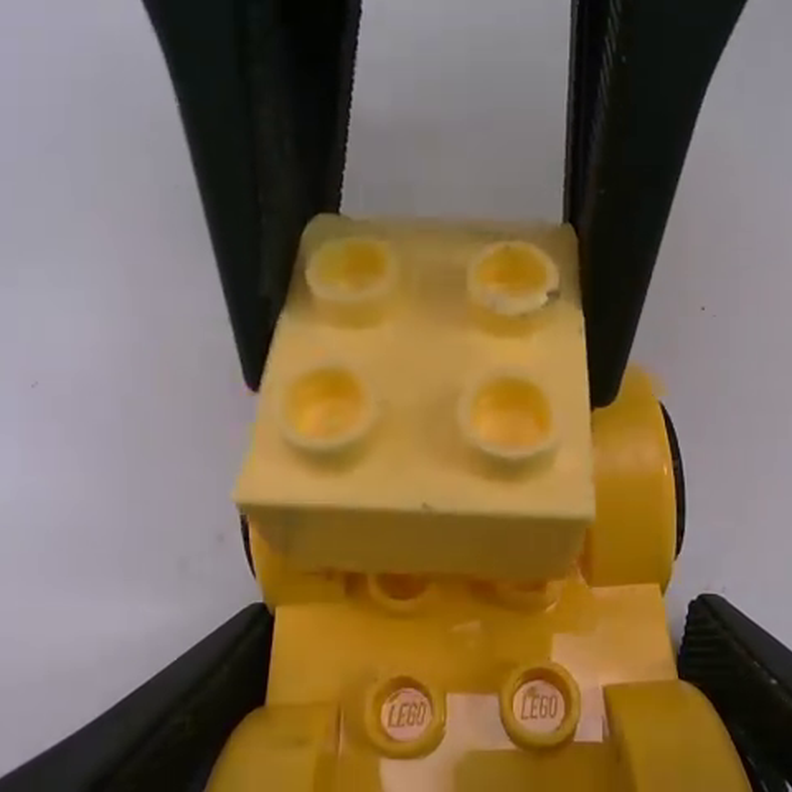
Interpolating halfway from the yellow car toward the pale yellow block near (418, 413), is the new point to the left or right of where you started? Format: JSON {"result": "left"}
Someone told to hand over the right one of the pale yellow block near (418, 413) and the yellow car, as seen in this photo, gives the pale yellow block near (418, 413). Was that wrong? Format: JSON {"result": "yes"}
